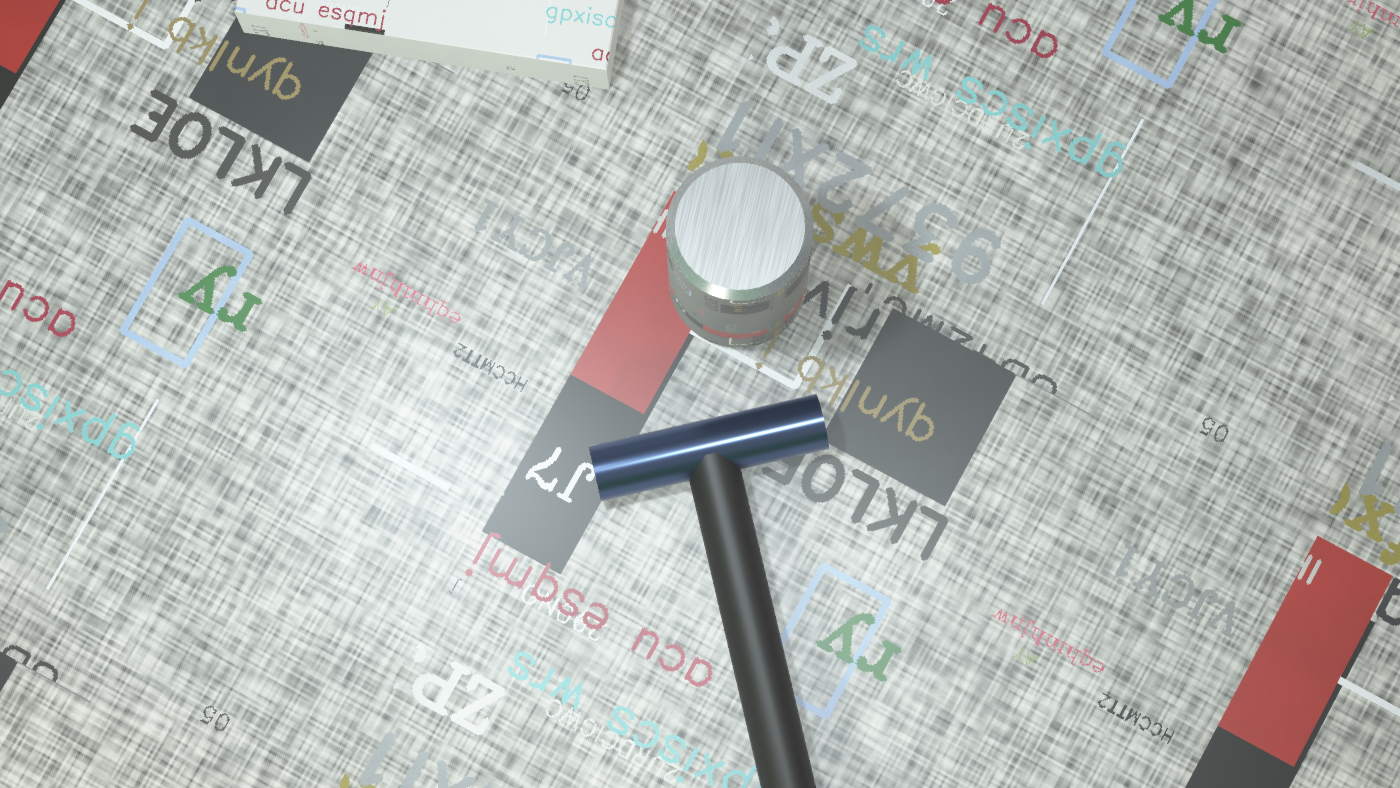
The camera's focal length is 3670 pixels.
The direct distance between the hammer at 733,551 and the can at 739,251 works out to 0.5 feet.
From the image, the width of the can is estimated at 0.2 feet.
